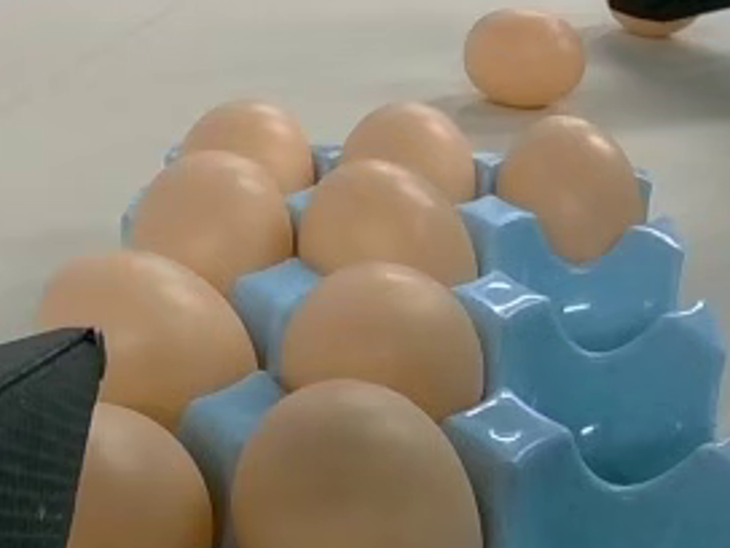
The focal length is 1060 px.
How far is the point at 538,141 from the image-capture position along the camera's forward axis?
285mm

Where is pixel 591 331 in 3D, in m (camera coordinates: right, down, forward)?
(0.054, 0.014, 0.253)

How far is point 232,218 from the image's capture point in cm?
24.3

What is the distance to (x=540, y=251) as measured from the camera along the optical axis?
270mm

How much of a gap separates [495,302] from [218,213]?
0.221ft

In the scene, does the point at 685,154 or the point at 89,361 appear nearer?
the point at 89,361

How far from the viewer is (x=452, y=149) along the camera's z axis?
0.291 meters

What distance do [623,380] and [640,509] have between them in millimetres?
42

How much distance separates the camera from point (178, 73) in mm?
471

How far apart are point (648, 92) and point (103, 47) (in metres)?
0.252

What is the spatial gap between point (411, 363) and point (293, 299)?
0.043 m

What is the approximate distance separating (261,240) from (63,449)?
15.1 cm

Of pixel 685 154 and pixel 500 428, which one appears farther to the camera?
pixel 685 154

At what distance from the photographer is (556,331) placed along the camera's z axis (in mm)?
227

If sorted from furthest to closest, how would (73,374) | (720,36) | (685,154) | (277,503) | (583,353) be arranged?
(720,36) > (685,154) > (583,353) > (277,503) > (73,374)

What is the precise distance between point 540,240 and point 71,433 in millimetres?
189

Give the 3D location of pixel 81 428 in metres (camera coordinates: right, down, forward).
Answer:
(-0.027, 0.015, 0.101)

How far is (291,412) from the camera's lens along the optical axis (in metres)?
0.165

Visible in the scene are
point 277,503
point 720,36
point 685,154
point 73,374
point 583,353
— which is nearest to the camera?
point 73,374

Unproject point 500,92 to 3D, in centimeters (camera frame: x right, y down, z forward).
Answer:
(5.5, -7.4, 43.4)

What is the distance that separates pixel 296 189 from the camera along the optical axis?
0.293m

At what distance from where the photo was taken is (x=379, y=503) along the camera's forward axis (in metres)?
0.154

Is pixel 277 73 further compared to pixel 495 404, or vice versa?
pixel 277 73
